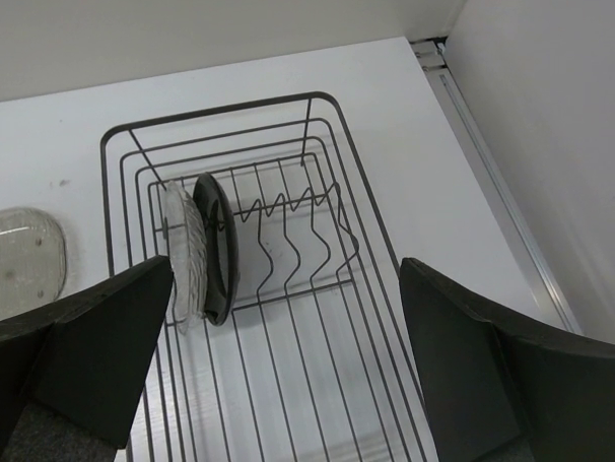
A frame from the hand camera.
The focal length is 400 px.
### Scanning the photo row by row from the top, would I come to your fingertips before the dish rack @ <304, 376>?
Yes

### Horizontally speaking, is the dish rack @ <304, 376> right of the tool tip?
Yes

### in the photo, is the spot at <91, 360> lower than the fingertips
Yes

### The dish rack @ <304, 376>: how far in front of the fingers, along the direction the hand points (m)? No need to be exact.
0.06m

